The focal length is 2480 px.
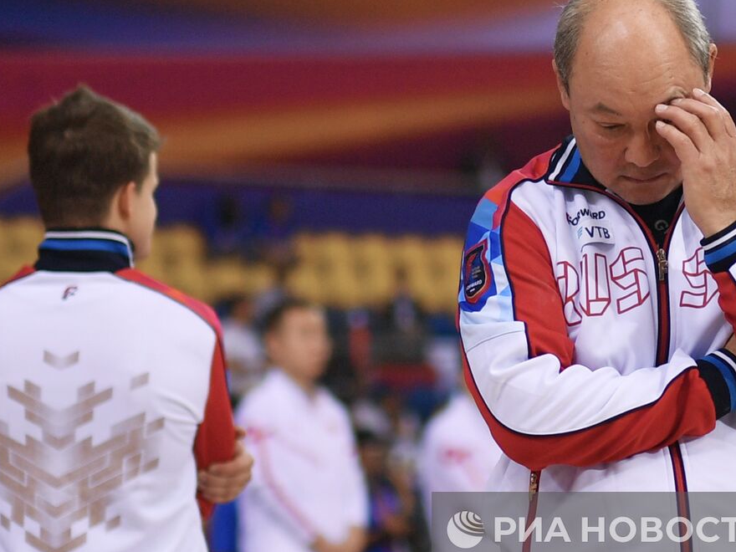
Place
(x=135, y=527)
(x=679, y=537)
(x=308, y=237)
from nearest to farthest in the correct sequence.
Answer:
(x=679, y=537) < (x=135, y=527) < (x=308, y=237)

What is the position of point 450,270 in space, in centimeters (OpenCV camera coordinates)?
(98, -7, 2960)

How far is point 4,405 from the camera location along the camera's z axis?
15.7 ft

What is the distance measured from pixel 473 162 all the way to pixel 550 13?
3398 mm

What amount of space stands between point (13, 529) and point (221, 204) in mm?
25262

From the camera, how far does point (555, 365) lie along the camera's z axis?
362 centimetres

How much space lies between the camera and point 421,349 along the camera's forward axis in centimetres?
2160

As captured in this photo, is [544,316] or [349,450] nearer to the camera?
[544,316]

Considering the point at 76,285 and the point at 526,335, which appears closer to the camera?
the point at 526,335

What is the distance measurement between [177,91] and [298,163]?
2.44 metres

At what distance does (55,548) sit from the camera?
185 inches

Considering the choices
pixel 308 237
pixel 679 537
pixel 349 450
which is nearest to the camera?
pixel 679 537

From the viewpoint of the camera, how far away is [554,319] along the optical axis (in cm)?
376

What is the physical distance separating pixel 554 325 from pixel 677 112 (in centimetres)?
44

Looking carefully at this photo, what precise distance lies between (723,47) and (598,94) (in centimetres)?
3175

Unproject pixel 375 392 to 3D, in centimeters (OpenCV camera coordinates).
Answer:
(7, 97, 2067)

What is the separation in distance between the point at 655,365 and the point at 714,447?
20 cm

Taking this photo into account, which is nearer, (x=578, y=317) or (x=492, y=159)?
(x=578, y=317)

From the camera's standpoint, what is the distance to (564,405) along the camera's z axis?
352cm

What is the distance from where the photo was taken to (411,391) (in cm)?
2124

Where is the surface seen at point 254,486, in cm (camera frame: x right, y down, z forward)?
(-52, 97, 1141)

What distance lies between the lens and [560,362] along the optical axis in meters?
3.69

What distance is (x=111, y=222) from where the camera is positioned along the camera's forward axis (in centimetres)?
505
